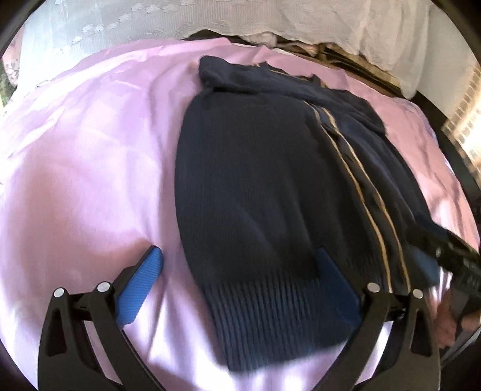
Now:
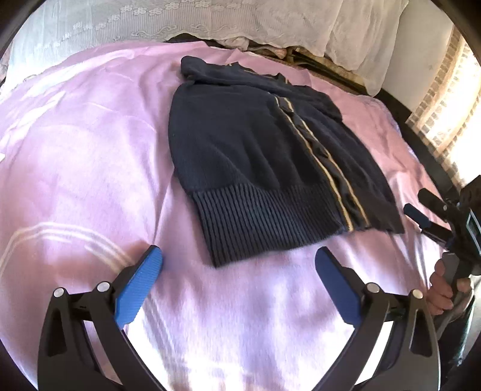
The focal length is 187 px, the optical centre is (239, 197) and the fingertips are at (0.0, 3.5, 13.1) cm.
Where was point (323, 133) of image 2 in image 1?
[372, 163]
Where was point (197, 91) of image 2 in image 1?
[215, 105]
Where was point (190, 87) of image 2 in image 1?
[207, 98]
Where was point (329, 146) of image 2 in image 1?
[380, 183]
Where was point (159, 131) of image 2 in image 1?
[164, 170]
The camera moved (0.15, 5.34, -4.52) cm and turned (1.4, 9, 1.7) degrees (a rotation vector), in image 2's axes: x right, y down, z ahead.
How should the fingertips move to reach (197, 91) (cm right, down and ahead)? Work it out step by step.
Match in image 1: (215, 105)
Lens distortion: too large to triangulate
Estimated depth ≈ 22.6 cm
Right of the camera ≈ -5.9 cm
Down from the camera ≈ -14.7 cm
From the fingertips = (right, down, depth) − fingertips = (-5.9, -14.7, 22.6) − (0.0, 3.5, 13.1) = (-5.9, -18.2, 9.5) cm
Would closing now pinch that exact spot? no
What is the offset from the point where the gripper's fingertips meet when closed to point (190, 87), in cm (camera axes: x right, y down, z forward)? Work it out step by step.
Match in image 1: (207, 98)
Lens distortion: too large to triangulate
Estimated depth ≈ 23.0 cm
Right of the camera ≈ -7.1 cm
Down from the camera ≈ -15.9 cm
From the fingertips = (right, down, depth) − fingertips = (-7.1, -15.9, 23.0) − (0.0, 3.5, 13.1) = (-7.1, -19.4, 9.9) cm
Would closing now pinch that exact spot? no
